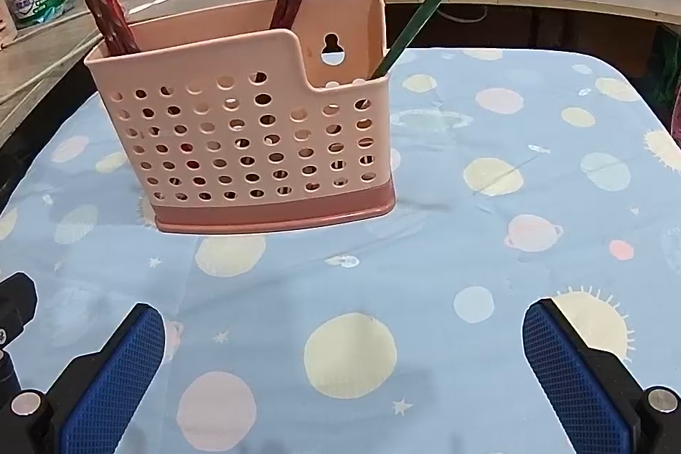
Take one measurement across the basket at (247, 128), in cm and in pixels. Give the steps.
Real size ≈ 15.9 cm
Opposite edges: (231, 4), (261, 231)
Size in the image = sqrt((261 - 231)^2 + (231 - 4)^2) = 229 px
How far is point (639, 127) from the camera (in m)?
0.366
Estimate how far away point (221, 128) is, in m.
0.260
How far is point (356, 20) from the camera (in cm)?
28.0
